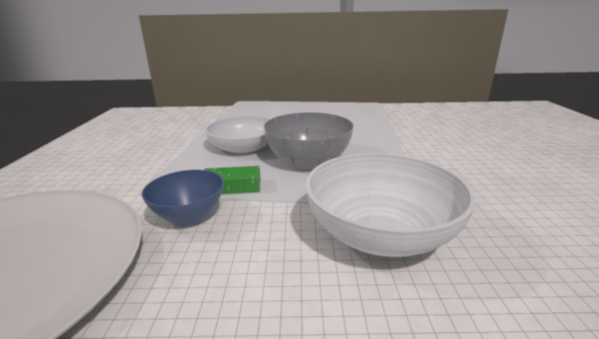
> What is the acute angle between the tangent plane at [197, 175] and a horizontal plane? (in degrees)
73 degrees
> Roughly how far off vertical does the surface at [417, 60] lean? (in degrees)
0 degrees
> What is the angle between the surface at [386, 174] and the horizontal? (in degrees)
63 degrees
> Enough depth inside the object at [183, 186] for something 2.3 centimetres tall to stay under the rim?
yes
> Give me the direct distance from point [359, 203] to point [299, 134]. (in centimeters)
21.1 centimetres
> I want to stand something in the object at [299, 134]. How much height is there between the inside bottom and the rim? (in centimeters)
5.6 centimetres
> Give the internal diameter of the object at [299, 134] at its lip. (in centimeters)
12.9 centimetres
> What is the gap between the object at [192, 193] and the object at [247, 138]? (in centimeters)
11.4 centimetres
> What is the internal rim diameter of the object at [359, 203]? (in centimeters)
14.9 centimetres
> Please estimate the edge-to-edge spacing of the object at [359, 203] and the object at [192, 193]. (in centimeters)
9.5 centimetres
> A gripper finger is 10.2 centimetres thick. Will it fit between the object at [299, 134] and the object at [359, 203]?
no
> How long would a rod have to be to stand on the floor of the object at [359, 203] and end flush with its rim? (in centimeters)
5.6 centimetres
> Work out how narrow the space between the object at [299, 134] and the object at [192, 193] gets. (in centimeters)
9.9 centimetres
